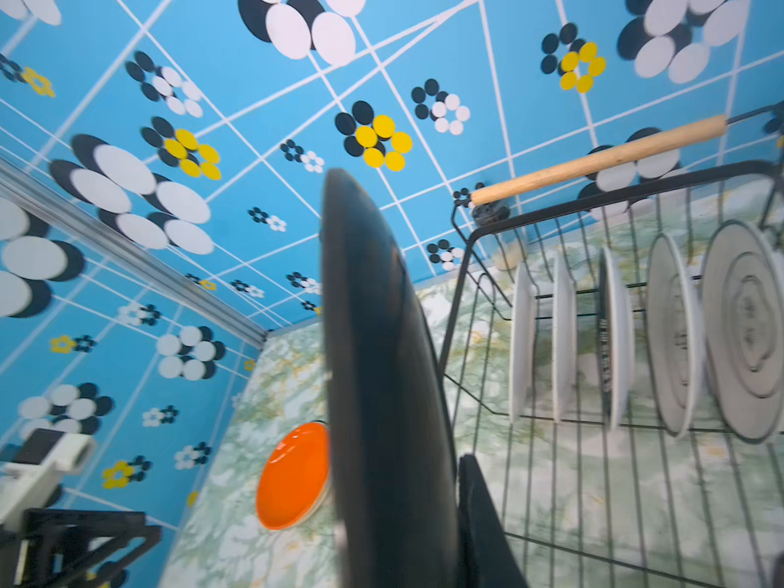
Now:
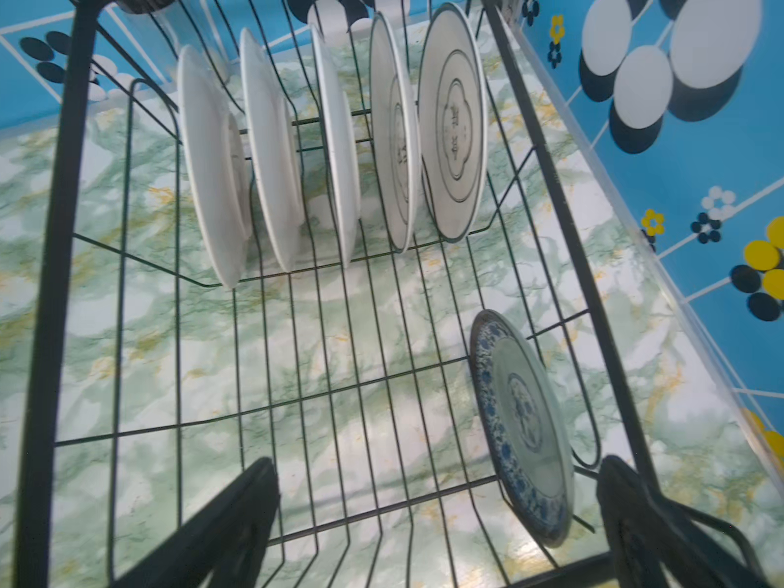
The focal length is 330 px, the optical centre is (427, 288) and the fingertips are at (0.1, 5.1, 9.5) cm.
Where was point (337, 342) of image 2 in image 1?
[591, 501]
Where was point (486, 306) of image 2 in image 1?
out of view
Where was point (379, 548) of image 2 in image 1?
out of view
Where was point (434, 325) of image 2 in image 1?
[713, 530]
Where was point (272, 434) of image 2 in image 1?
[524, 566]
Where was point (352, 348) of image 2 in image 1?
[607, 514]
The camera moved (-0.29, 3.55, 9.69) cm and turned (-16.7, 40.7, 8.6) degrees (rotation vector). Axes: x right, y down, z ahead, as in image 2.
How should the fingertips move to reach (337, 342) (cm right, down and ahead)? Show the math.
Match in image 1: (591, 501)
Lens distortion: small, but non-square pixels can throw off triangulation
Depth by eye: about 33.4 cm
Right of the camera: about -9.2 cm
Down from the camera: about 5.1 cm
From the fingertips = (right, down, depth) - fingertips = (-9.2, 5.1, 33.4) - (0.1, 5.1, 9.5) = (-9.3, 0.0, 23.9) cm
If I closed now, would that point be between the fingertips? no
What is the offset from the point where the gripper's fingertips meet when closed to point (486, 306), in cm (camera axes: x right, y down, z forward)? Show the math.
Match in image 1: out of view, so can't triangulate
Depth by eye: about 35.1 cm
Right of the camera = (x - centre x) * depth / focal length = (486 - 427) * 35.1 / 330 = 6.3 cm
Down from the camera = (y - centre y) * depth / focal length = (306 - 288) * 35.1 / 330 = 1.9 cm
From the fingertips = (right, down, depth) - fingertips = (6.3, 1.9, 35.1) - (0.1, 5.1, 9.5) = (6.2, -3.2, 25.6) cm
If I closed now, would that point be between the fingertips? no
